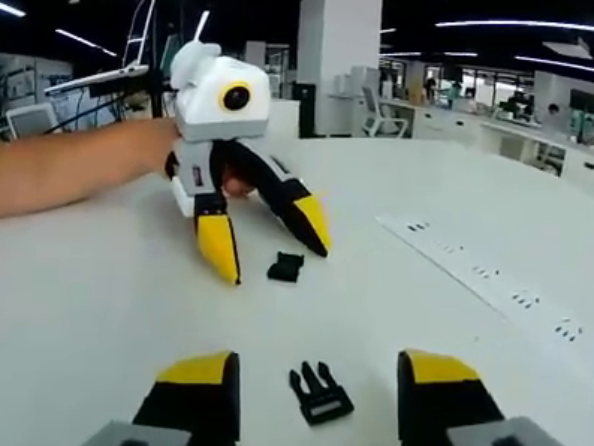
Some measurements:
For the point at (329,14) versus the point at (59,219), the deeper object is the point at (329,14).
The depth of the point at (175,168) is 10.3 in.
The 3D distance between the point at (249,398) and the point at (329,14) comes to 200.6 in.
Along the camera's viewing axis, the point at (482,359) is 5.5 in out.
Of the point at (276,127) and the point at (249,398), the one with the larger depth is the point at (276,127).
